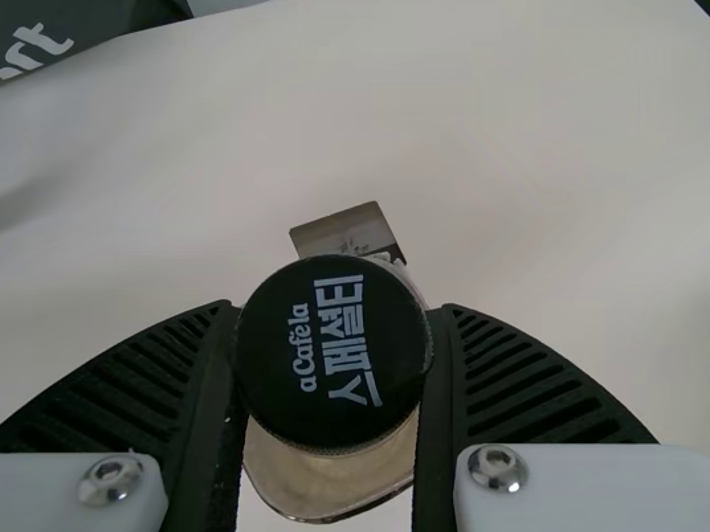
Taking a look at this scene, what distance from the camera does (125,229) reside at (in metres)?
0.33

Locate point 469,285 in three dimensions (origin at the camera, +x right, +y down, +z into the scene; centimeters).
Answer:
(7.2, 1.2, 32.2)

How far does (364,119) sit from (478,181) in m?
0.09

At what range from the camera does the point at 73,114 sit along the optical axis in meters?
0.36

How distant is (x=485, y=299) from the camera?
31.9 cm

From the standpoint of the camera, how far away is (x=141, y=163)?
344 mm

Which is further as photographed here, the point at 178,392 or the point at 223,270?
the point at 223,270

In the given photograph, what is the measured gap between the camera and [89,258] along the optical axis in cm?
31.6

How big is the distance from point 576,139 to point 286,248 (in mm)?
227

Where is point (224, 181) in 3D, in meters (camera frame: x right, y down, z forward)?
(-0.085, -0.055, 0.343)

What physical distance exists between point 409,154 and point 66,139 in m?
0.23

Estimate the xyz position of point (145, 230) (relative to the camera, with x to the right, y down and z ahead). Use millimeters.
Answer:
(-130, -22, 325)

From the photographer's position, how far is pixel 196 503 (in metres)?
0.07

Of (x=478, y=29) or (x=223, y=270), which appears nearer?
(x=223, y=270)

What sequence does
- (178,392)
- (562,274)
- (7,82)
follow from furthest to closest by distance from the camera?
1. (7,82)
2. (562,274)
3. (178,392)

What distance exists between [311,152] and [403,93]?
86mm

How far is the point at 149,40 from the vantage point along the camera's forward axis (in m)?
0.39

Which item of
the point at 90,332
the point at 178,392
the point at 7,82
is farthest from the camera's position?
the point at 7,82

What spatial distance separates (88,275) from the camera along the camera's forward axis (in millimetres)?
311

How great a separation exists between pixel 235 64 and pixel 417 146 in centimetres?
14.9

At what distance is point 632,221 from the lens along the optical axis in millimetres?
348

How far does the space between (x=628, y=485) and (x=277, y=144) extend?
1.064ft
